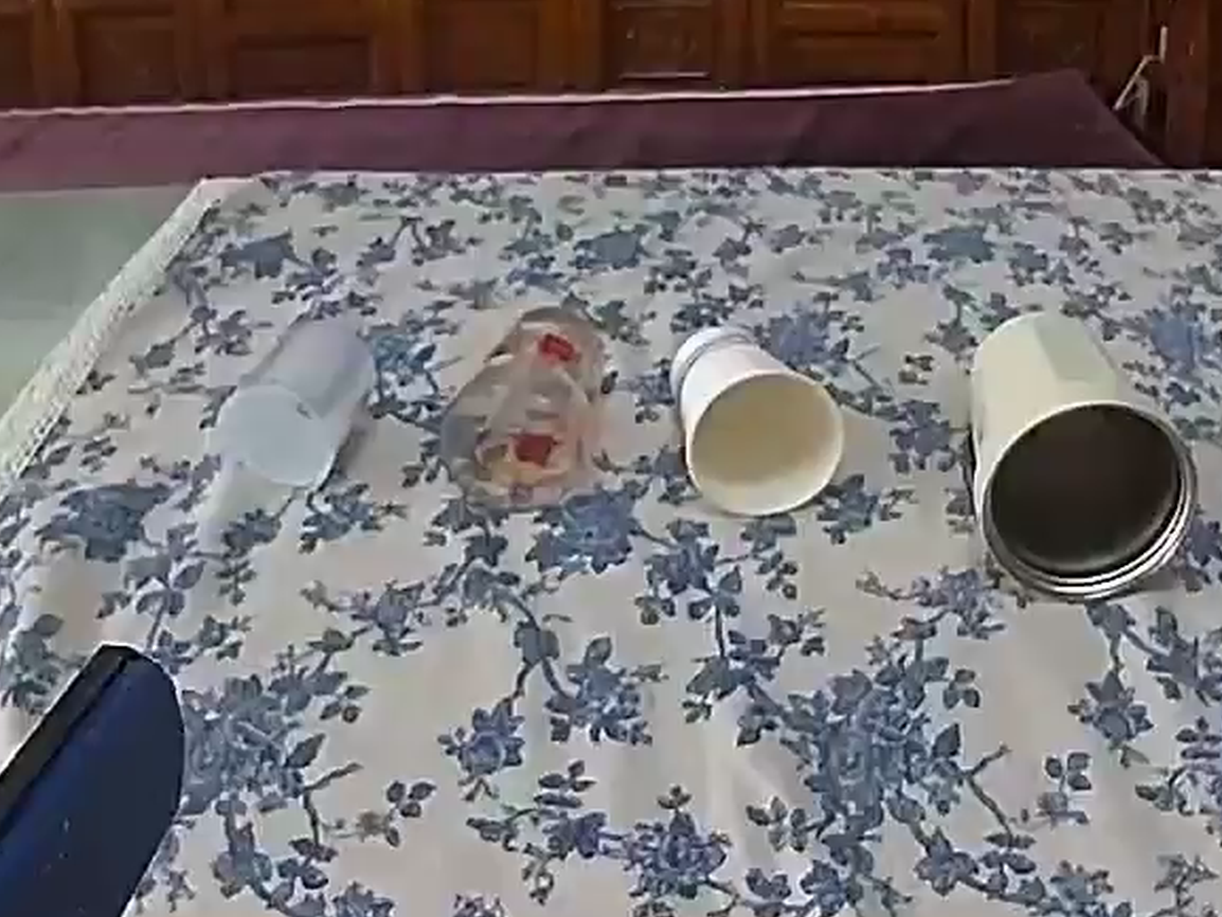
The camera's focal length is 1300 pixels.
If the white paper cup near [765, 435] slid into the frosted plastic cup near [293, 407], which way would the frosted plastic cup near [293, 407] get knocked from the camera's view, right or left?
left
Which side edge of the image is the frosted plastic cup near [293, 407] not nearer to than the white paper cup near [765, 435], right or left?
right
